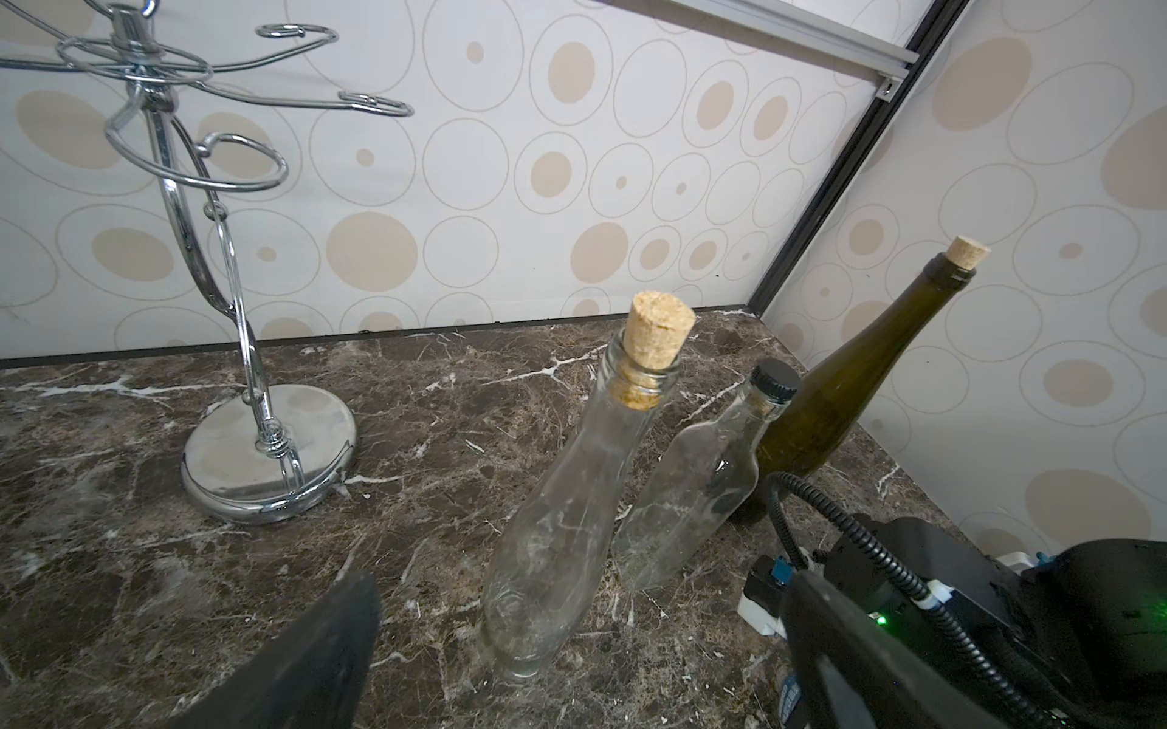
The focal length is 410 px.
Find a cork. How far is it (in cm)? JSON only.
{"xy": [662, 320], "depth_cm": 13.4}
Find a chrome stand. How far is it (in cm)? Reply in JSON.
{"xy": [253, 477], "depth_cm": 37.5}
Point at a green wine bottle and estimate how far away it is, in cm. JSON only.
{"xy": [804, 436], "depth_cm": 40.1}
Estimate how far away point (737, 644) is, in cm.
40.1
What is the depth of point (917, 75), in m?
0.629
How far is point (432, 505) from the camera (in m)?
0.418
